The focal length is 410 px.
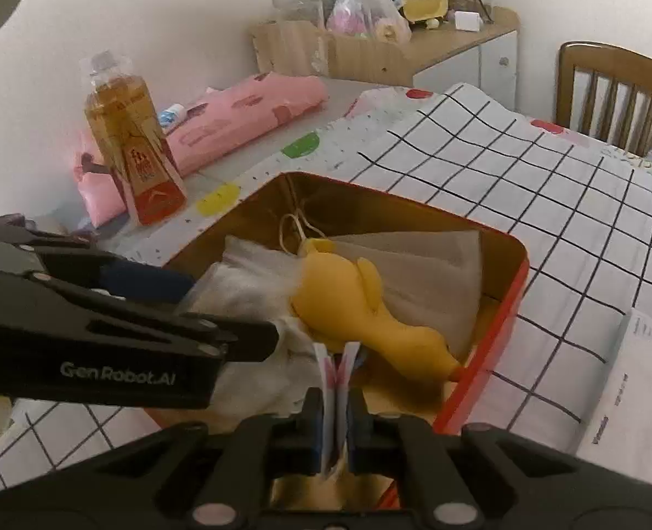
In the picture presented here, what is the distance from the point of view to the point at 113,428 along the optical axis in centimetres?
22.4

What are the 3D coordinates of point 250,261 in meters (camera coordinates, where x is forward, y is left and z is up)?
(0.219, 0.041, 0.002)

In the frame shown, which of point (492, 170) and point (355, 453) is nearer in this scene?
point (355, 453)

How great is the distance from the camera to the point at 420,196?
1.154ft

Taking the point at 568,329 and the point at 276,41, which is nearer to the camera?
the point at 568,329

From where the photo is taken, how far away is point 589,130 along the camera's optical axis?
0.87 metres

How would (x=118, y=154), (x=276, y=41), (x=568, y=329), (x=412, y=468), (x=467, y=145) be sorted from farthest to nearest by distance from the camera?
(x=276, y=41) > (x=467, y=145) > (x=118, y=154) > (x=568, y=329) > (x=412, y=468)

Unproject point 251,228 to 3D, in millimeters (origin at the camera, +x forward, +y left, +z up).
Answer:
(287, 53, 26)

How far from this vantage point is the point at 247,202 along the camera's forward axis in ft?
0.91

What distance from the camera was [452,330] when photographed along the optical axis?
20.9cm

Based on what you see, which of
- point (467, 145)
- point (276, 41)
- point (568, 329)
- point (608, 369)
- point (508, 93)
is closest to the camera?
point (608, 369)

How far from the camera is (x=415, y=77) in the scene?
582mm

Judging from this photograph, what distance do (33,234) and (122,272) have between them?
0.173 feet

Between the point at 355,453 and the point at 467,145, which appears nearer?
the point at 355,453

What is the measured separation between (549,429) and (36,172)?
71.1 cm

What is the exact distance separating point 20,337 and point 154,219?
33.7 cm

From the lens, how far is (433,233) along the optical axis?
9.32 inches

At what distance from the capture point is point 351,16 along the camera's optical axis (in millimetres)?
616

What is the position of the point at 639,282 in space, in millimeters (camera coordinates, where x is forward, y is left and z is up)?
(243, -237, -7)

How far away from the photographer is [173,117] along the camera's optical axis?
0.59 metres

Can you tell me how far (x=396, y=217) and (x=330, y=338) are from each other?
3.51 inches

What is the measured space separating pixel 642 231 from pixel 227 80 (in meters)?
0.73
